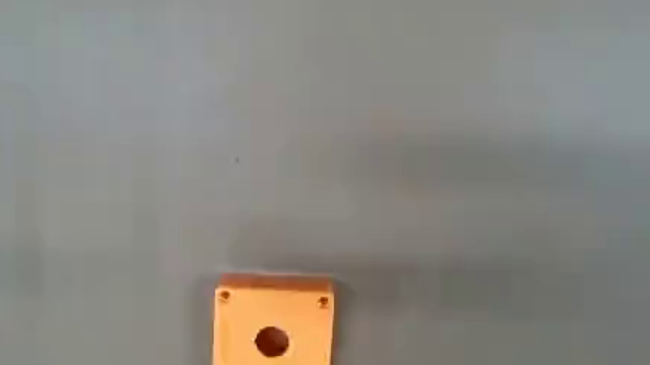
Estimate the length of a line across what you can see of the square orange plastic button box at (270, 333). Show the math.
Real size ≈ 7.6 cm
Opposite edges: (214, 331), (331, 336)
Apparent size = √((331 - 214)² + (336 - 331)²) = 117 px
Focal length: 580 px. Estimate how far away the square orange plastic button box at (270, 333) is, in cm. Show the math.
Distance = focal length · real size / apparent size = 580 · 7.6 / 117 = 37.7 cm
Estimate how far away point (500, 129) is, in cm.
38.4
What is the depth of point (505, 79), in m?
0.378
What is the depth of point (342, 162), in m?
0.387
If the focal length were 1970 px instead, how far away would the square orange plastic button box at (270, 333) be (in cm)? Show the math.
Distance = focal length · real size / apparent size = 1970 · 7.6 / 117 = 128.0 cm
